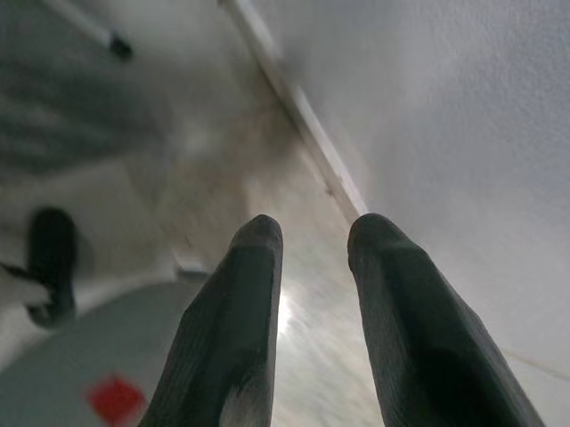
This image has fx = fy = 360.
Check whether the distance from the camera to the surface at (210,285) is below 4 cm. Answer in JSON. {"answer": false}
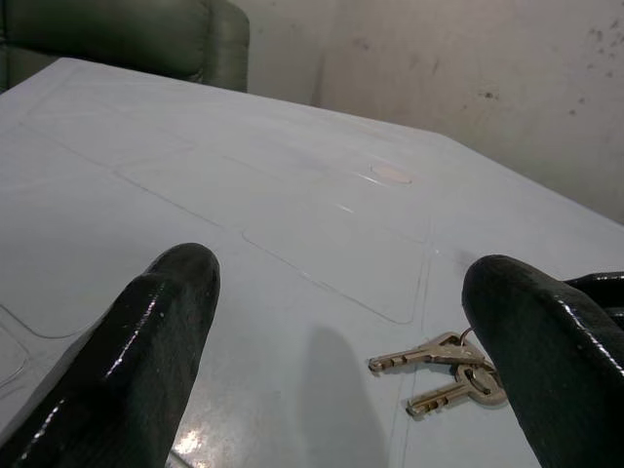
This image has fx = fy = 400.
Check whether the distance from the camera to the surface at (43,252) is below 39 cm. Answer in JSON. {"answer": true}
